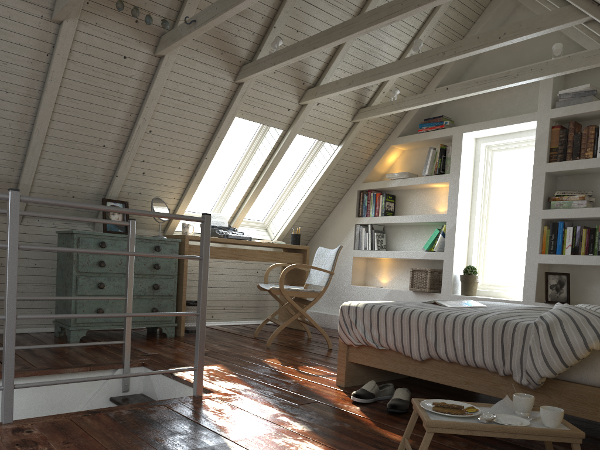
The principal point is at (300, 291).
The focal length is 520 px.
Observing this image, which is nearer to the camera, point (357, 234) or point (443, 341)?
point (443, 341)

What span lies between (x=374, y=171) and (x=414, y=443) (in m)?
3.56

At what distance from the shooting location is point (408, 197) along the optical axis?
485 cm

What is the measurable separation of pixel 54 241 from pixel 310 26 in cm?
245

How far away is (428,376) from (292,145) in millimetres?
3024

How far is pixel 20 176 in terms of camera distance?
3.49 m

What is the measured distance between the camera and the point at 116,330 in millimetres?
4217

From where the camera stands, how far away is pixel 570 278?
376 centimetres

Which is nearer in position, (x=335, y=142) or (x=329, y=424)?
(x=329, y=424)

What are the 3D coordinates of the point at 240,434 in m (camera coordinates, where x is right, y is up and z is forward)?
(-0.21, -0.51, 1.85)

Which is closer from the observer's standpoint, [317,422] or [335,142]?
[317,422]

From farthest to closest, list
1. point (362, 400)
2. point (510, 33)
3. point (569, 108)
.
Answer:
point (569, 108) > point (510, 33) > point (362, 400)

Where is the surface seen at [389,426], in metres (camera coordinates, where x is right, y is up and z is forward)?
(0.36, -0.54, 2.05)

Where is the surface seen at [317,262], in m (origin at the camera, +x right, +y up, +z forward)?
(0.14, 0.25, 4.28)

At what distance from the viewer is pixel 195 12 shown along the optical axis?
123 inches

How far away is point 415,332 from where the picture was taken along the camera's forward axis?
2277 mm

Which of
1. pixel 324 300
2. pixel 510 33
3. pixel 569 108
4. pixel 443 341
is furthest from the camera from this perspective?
pixel 324 300

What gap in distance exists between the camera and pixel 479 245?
4386 mm

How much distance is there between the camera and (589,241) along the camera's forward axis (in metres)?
3.52

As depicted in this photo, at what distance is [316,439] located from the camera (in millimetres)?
1846

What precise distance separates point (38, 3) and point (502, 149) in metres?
3.45

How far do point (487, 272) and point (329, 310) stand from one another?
1647mm

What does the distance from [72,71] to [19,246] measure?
1.77 m
